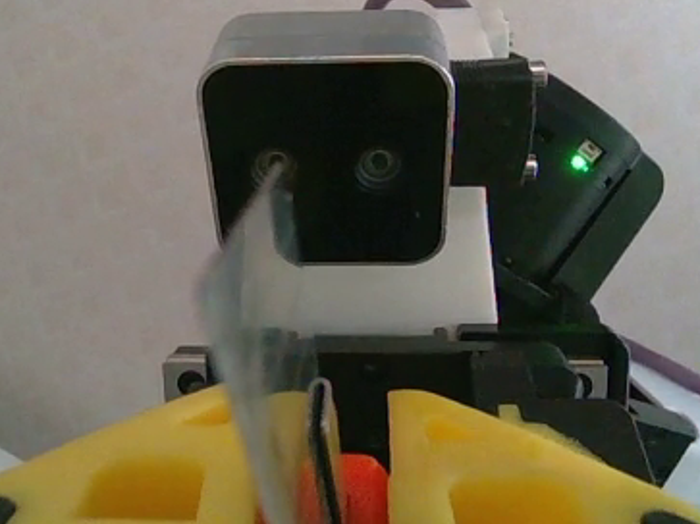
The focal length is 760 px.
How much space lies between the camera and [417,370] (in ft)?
0.496

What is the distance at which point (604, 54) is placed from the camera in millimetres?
647

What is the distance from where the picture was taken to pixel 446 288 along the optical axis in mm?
176

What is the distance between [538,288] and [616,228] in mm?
31

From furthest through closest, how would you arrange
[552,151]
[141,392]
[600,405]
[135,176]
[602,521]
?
[141,392] → [135,176] → [552,151] → [600,405] → [602,521]

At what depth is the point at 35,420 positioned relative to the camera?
81.0 centimetres

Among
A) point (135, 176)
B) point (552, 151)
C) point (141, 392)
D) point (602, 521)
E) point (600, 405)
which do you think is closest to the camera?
point (602, 521)

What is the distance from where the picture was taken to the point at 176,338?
76.4cm

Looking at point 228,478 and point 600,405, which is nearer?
point 228,478

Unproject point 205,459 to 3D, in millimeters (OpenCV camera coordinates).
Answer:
(-14, 19, 74)

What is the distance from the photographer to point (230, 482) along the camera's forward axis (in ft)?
0.230

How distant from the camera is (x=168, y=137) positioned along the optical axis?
0.715 meters

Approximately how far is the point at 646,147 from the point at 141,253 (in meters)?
0.484

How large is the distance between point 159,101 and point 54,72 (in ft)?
0.364

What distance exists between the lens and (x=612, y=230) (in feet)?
0.742

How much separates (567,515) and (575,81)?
2.095 ft

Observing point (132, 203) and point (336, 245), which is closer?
point (336, 245)

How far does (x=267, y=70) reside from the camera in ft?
0.395

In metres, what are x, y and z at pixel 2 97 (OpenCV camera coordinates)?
(-0.348, -0.164, 0.728)

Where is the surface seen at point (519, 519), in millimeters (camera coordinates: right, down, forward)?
(16, 24, 75)

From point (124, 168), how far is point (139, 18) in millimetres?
146

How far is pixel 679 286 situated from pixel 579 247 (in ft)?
1.720
